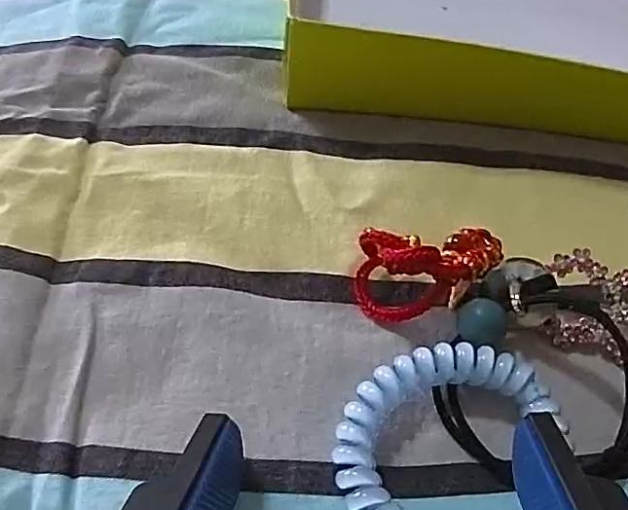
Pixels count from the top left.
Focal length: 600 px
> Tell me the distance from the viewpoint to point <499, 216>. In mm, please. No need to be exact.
175mm
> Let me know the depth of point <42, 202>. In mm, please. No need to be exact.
165mm
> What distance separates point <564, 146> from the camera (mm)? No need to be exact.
198mm
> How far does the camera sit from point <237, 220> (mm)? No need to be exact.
168mm
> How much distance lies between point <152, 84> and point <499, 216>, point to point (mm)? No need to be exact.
127mm
